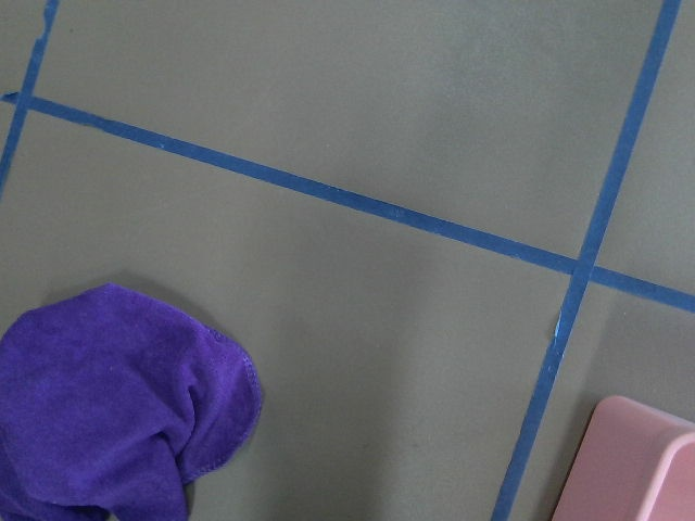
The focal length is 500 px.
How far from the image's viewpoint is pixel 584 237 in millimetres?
309

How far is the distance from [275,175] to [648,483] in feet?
0.859

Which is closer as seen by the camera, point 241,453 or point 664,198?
point 664,198

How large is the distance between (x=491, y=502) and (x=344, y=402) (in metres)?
0.111

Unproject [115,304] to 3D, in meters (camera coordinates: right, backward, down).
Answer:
(-0.156, -0.335, 0.030)

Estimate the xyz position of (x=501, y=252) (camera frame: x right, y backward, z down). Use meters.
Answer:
(0.096, -0.315, -0.004)

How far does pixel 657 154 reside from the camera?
0.995 ft

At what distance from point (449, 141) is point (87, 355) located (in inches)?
10.86

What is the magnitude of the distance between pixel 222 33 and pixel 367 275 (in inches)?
7.52

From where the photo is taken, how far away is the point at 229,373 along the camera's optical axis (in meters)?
0.331

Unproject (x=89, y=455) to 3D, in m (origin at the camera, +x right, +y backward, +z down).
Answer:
(-0.158, -0.305, 0.120)

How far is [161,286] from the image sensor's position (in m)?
0.350

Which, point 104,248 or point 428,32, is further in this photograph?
point 104,248

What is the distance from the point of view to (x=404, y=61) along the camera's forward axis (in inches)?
12.73

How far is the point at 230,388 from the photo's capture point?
33.2cm

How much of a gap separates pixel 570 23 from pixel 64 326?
1.244ft

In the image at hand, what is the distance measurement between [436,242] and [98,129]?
246 mm

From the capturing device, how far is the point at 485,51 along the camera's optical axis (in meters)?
0.317

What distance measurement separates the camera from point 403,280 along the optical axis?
1.061 feet

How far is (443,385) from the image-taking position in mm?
320
